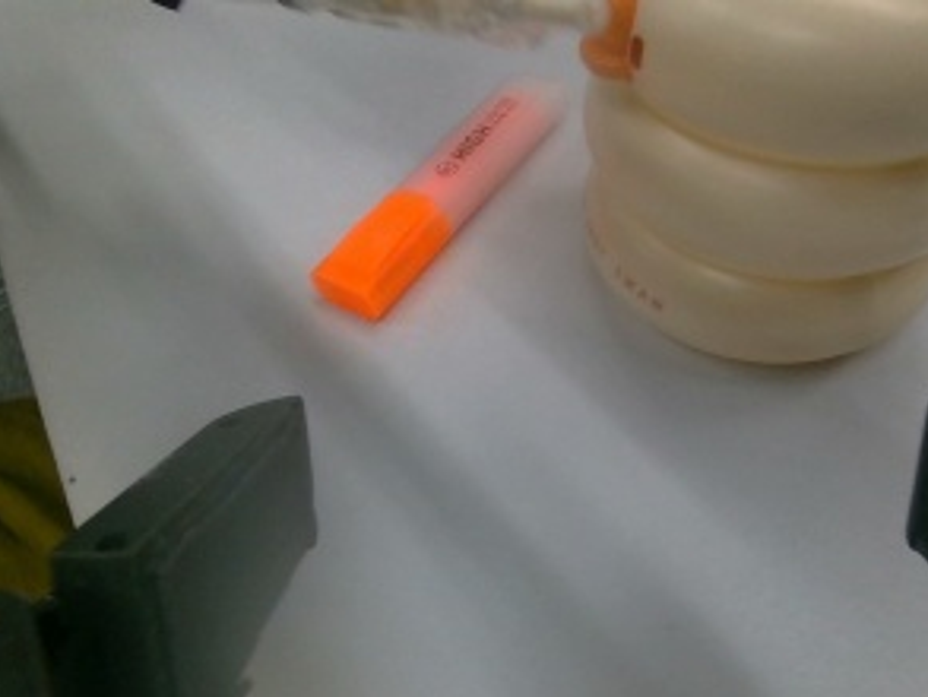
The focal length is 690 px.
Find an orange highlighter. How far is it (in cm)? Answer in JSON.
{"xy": [387, 248], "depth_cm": 20.2}
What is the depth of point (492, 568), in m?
0.158
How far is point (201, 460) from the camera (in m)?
0.073
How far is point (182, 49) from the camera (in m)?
0.300
